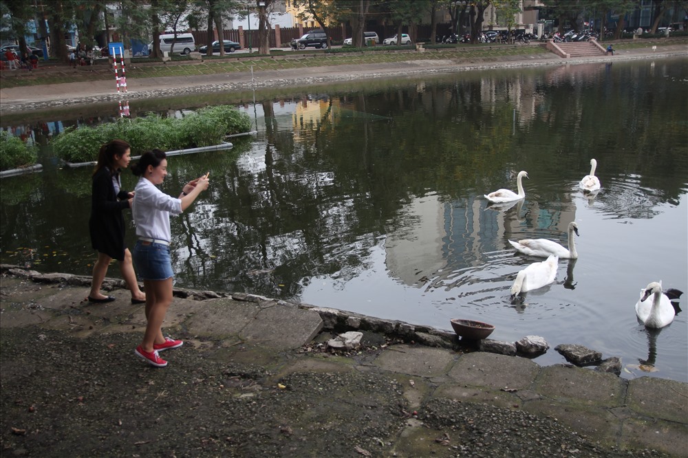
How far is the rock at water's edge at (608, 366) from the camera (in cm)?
590.2
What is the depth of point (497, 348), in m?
6.070
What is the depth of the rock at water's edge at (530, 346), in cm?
635.5
